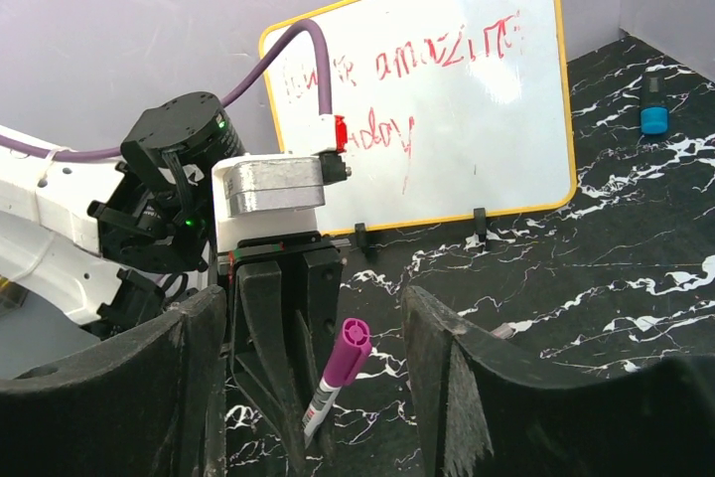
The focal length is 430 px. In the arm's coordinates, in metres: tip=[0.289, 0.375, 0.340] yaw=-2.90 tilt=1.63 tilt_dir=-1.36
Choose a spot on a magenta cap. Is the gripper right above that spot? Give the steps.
Magenta cap: pixel (353, 347)
Where the gripper would land: (343, 340)
Error right in the picture ≈ 0.003 m
Error up in the picture ≈ -0.004 m
Picture right, in the arm's axes = (cos(yaw), sin(yaw)) = (cos(-2.90), sin(-2.90)) = (-0.971, -0.239)
Picture up, in the arm's axes = (-sin(yaw), cos(yaw)) = (0.239, -0.971)
Move = error right × picture right + error up × picture up = 0.003 × (-0.971, -0.239) + (-0.004) × (0.239, -0.971) = (-0.004, 0.003) m
Target = tip + move = (0.289, 0.375) + (-0.004, 0.003) = (0.285, 0.378) m
Length of the move = √((-0.004)² + 0.003²) = 0.005 m
Lined up (within 0.02 m)? 0.005 < 0.02, so yes
